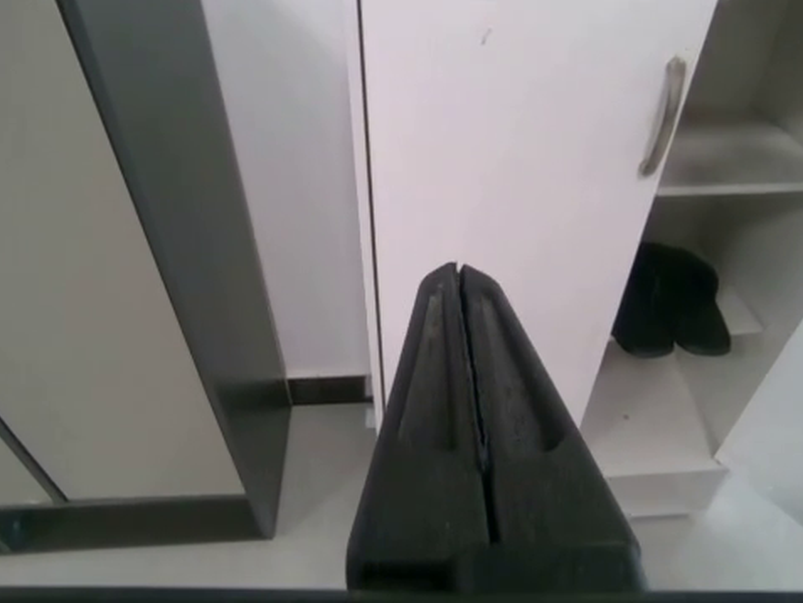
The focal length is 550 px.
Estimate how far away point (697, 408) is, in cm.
91.6
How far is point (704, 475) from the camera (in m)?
0.871
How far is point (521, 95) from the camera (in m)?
0.461
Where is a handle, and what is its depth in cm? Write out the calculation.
Position in the image: (675, 66)
Edges: (649, 176), (681, 59)
Apparent size = sqrt((681 - 649)**2 + (176 - 59)**2) = 121 px
Real size ~ 10.4 cm
Distance = focal length * real size / apparent size = 550 * 10.4 / 121 = 47.3 cm
